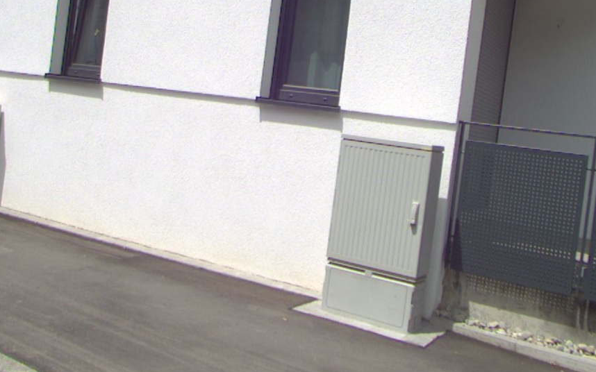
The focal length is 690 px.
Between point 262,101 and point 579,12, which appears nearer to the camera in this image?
point 262,101

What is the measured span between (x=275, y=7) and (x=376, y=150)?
1.87 metres

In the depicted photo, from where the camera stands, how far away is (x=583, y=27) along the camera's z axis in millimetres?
7452

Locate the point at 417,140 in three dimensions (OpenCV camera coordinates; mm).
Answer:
(980, -377, 5773)

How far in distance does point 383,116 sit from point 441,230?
40.5 inches

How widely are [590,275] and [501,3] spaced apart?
343 centimetres

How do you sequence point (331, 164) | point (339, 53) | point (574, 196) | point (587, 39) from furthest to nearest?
point (587, 39) → point (339, 53) → point (331, 164) → point (574, 196)

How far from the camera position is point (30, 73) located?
325 inches

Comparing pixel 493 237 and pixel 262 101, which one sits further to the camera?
pixel 262 101

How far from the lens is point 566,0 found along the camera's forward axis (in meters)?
7.53

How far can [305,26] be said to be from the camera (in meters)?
6.66

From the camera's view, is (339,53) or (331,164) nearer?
(331,164)

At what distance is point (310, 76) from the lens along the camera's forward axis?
6.60 meters

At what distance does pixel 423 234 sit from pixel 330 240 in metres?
1.15

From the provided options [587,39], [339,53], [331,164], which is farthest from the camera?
[587,39]

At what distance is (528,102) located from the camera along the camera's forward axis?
25.4 feet

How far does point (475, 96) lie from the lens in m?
5.90

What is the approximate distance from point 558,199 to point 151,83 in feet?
13.2

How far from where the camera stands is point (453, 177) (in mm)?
5623

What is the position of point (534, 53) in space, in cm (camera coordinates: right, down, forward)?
(261, -143, 769)

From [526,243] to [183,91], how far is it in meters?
3.48

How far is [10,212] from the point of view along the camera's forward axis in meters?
7.92

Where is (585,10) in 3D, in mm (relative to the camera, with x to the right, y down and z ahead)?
(3069, -1818, 7428)
